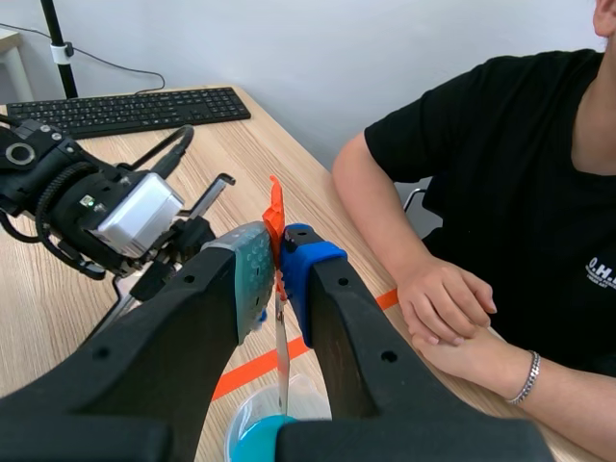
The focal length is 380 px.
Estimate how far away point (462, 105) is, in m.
0.546
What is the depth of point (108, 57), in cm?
89.0
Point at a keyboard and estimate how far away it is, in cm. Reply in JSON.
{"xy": [125, 110], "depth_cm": 70.5}
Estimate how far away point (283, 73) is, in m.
0.856
